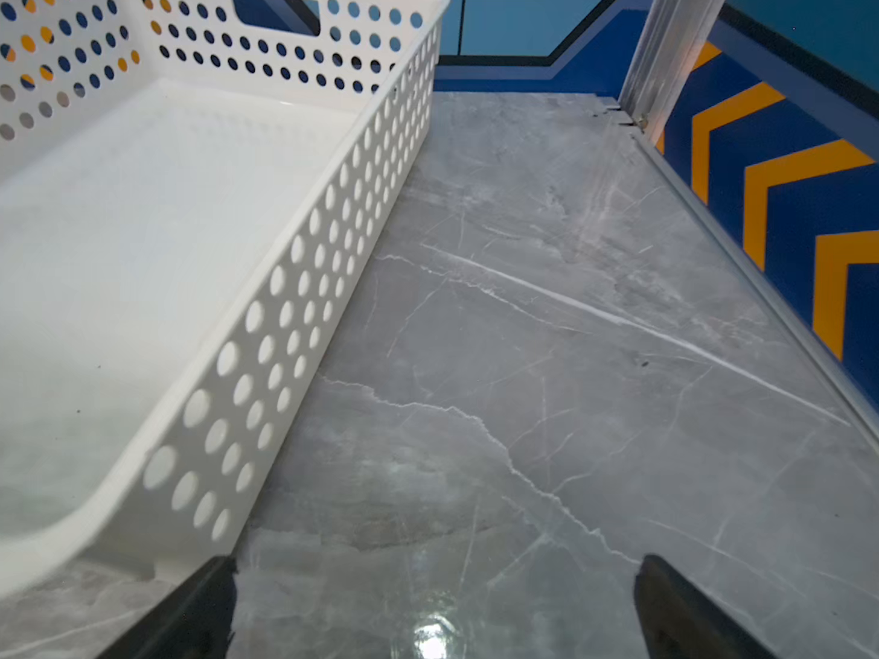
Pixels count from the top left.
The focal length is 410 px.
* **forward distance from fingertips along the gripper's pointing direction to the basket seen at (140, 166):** 21.7 cm
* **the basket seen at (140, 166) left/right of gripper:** Left
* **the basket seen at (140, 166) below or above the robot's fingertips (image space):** Above
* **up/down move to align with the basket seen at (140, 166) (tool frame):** Up 6.8 cm
